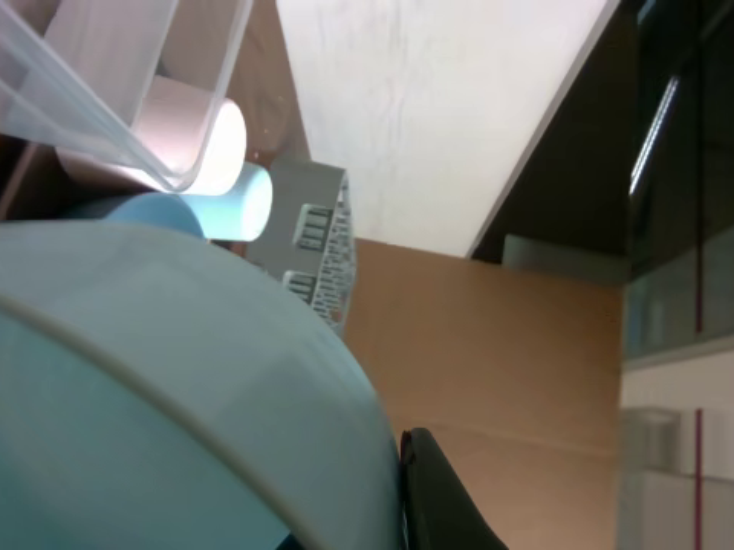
[request] Camera distance of the point at column 592, row 152?
(a) 561 millimeters
(b) 1127 millimeters
[reply] b
[request] What's the camera's distance to the point at column 583, row 474?
(a) 1793 millimeters
(b) 1121 millimeters
[reply] b
[request] Give me the range from the camera to the point at column 613, row 168.
(a) 2380 millimeters
(b) 1131 millimeters
[reply] b
[request] depth of the point at column 208, row 26
(a) 508 millimeters
(b) 251 millimeters
(c) 2086 millimeters
(d) 1029 millimeters
[reply] b
